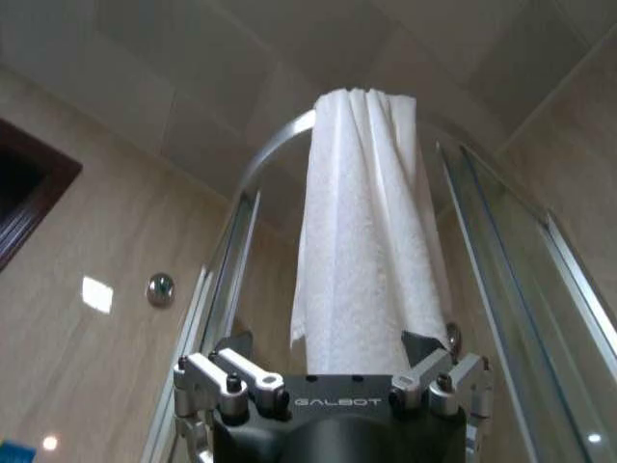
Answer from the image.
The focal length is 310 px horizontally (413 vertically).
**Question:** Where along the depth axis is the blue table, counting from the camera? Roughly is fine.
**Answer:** not in frame

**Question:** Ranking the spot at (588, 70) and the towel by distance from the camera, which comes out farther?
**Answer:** the spot at (588, 70)

